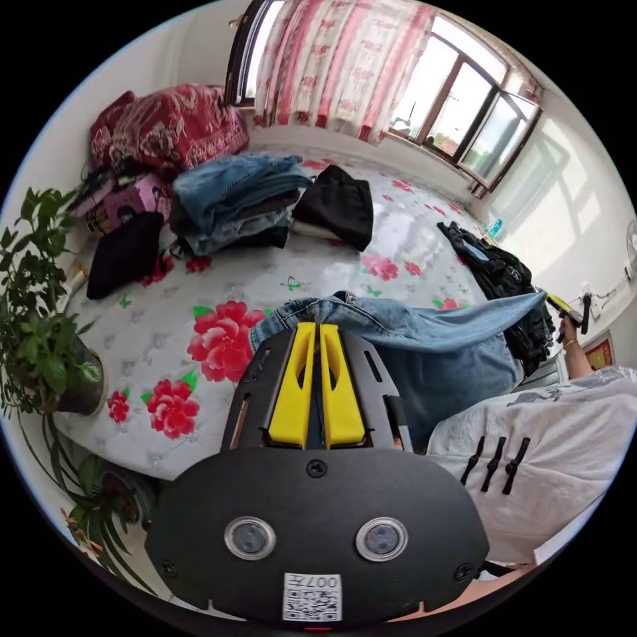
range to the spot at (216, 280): 470 mm
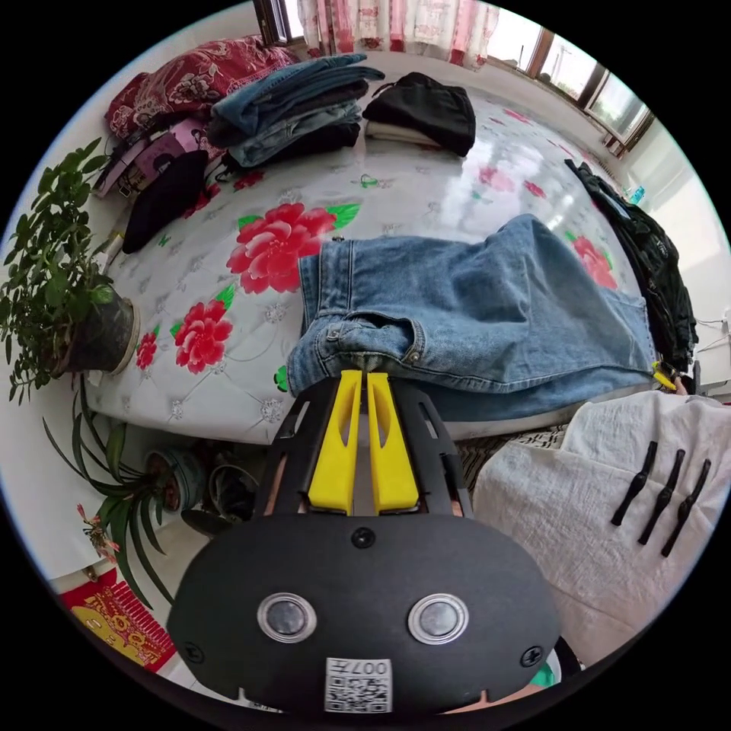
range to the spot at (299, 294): 307 mm
